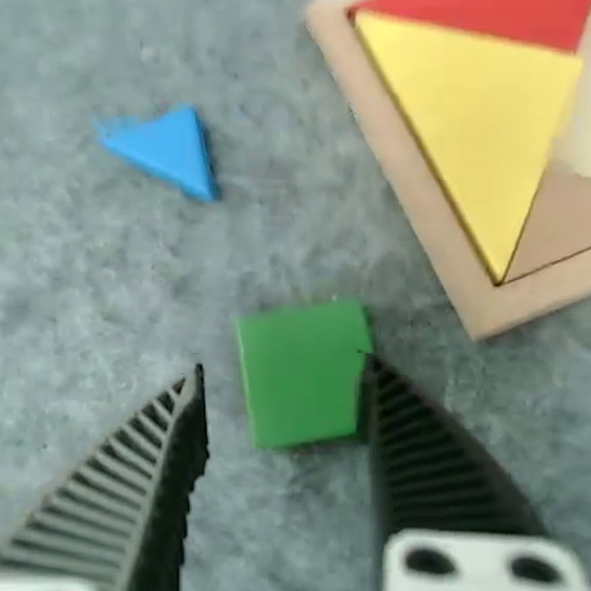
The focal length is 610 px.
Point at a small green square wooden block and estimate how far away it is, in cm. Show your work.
Pixel: (302, 355)
Endpoints: (299, 308), (318, 440)
Size in the image = √((318 - 299)² + (440 - 308)²) = 133 px
True size ≈ 3.5 cm
Distance from the camera = focal length · true size / size in the image = 610 · 3.5 / 133 = 16.1 cm
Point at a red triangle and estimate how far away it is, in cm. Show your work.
Pixel: (528, 3)
Endpoints: (353, 7), (590, 7)
Size in the image = 590 - 353 = 237 px
True size ≈ 6.8 cm
Distance from the camera = focal length · true size / size in the image = 610 · 6.8 / 237 = 17.5 cm
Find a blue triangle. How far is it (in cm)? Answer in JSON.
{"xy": [167, 146], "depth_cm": 19.3}
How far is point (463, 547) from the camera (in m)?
0.073
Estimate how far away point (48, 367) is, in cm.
19.2
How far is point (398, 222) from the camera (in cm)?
17.7
